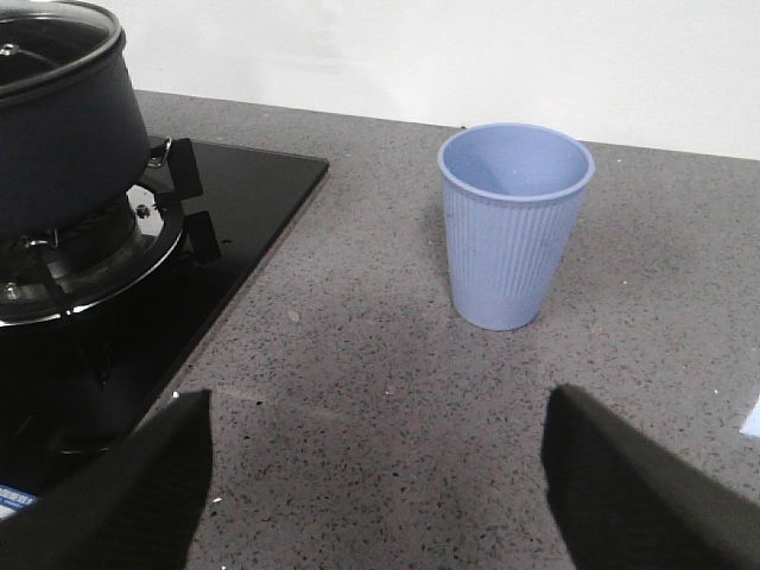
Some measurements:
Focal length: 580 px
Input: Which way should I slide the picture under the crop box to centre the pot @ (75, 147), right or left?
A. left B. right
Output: B
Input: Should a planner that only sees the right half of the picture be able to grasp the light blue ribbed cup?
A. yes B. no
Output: A
